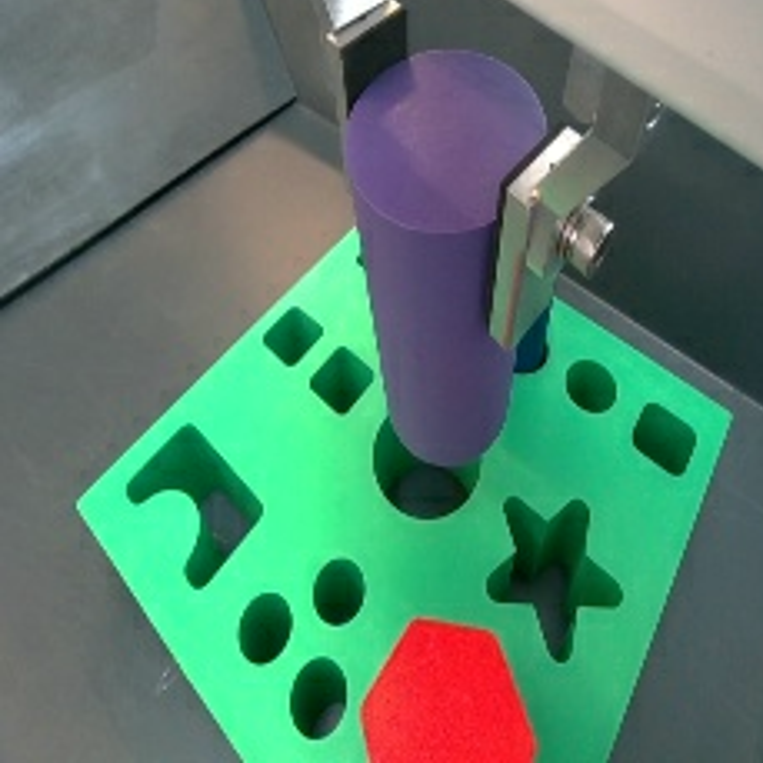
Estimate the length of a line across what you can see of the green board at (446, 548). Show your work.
True span ≈ 24.5 cm
Opposite edges: (140, 436), (653, 624)
Span in the image = √((653 − 140)² + (624 − 436)²) = 546 px
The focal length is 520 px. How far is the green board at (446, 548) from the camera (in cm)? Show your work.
Depth = focal length × true span / span in the image = 520 × 24.5 / 546 = 23.3 cm
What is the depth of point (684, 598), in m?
0.26
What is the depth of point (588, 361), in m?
0.28
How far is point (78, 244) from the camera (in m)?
0.40
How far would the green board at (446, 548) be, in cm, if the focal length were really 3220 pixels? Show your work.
Depth = focal length × true span / span in the image = 3220 × 24.5 / 546 = 144.5 cm
